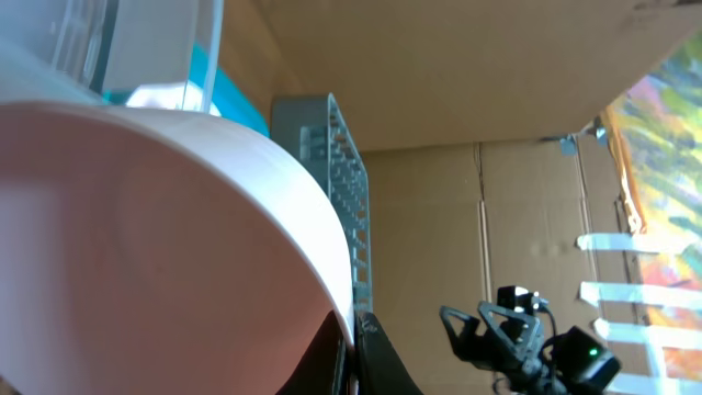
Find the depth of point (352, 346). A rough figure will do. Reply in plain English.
The distance from the camera to point (352, 346) comes out to 3 inches.
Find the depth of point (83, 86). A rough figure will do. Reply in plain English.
The distance from the camera to point (83, 86) comes out to 10 inches.
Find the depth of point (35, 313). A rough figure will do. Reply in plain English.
The distance from the camera to point (35, 313) comes out to 5 inches.
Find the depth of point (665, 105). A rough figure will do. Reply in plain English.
The distance from the camera to point (665, 105) comes out to 43 inches.
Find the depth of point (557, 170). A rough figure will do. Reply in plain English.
The distance from the camera to point (557, 170) comes out to 44 inches.
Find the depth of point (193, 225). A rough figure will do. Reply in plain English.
The distance from the camera to point (193, 225) comes out to 5 inches.
